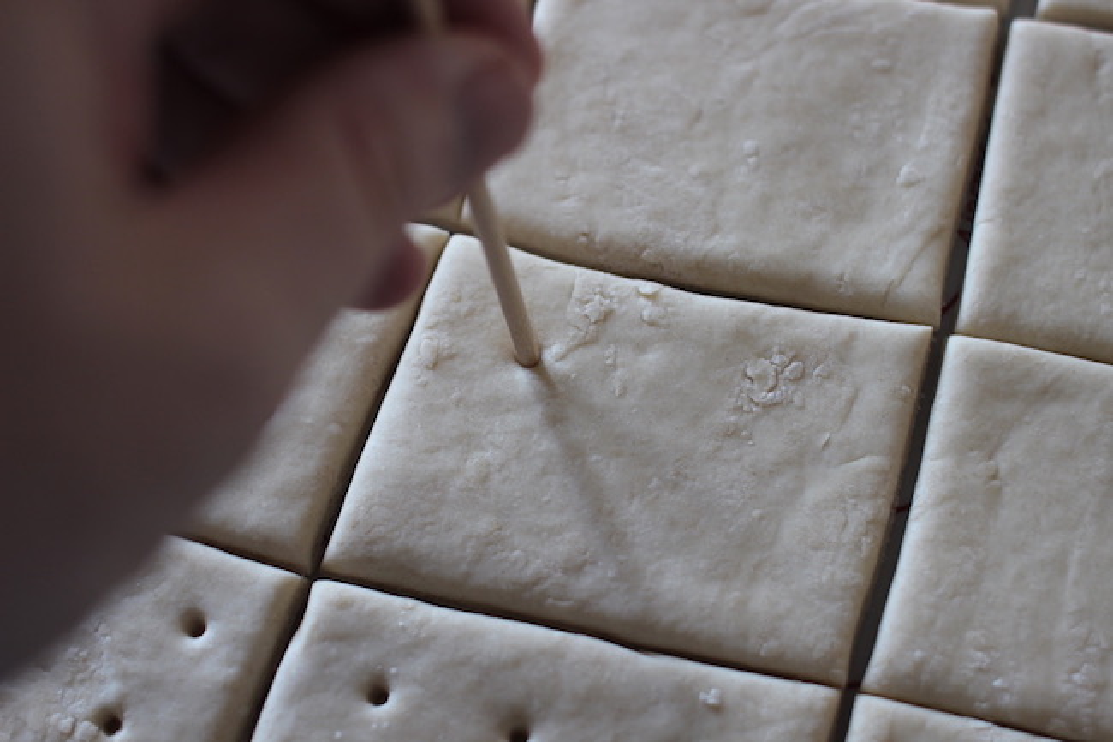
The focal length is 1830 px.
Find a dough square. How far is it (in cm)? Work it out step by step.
Pixel: (637, 463)
Opposite edges: (365, 448), (894, 484)
Apparent span = √((894 - 365)² + (484 - 448)²) = 530 px
Real span ≈ 6.4 cm
Depth = focal length × real span / apparent span = 1830 × 6.4 / 530 = 22.1 cm
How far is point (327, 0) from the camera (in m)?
0.185
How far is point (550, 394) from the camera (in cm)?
22.5
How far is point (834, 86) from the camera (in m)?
0.244
